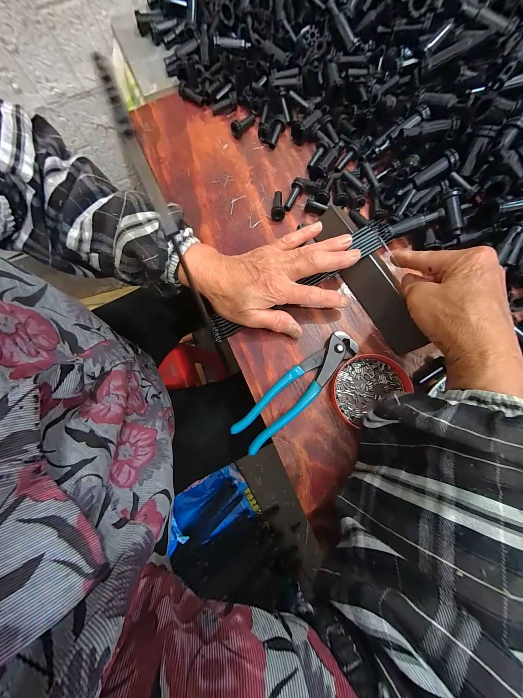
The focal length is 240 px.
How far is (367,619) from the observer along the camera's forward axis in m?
0.122

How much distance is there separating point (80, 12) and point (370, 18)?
18.79 inches

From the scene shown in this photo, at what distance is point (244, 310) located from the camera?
0.807 ft

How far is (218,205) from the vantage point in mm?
321

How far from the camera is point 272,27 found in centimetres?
33.5

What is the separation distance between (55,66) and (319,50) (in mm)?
491

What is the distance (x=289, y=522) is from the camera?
0.940 metres

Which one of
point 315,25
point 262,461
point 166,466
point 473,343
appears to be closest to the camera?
point 473,343

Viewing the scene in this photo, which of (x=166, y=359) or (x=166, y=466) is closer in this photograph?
(x=166, y=466)

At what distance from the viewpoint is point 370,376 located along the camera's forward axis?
10.30 inches

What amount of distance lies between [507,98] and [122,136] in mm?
730

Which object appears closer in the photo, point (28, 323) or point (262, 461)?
point (28, 323)

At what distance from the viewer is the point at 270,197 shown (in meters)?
0.316

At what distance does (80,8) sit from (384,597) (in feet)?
2.761

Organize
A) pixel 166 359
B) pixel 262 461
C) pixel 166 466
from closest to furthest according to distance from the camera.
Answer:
1. pixel 166 466
2. pixel 166 359
3. pixel 262 461

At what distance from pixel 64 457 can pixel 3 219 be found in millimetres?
213

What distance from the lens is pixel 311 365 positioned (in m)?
0.264

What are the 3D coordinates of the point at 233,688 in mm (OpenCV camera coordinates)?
(-12, 147, 102)

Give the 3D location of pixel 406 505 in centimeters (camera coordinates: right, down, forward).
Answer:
(9.8, 10.6, 16.0)

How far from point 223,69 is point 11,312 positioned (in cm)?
43.3

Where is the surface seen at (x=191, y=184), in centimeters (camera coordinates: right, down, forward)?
(-9.8, -22.8, 32.7)

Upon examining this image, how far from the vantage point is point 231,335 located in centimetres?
28.1

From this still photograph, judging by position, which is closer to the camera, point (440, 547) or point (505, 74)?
point (440, 547)
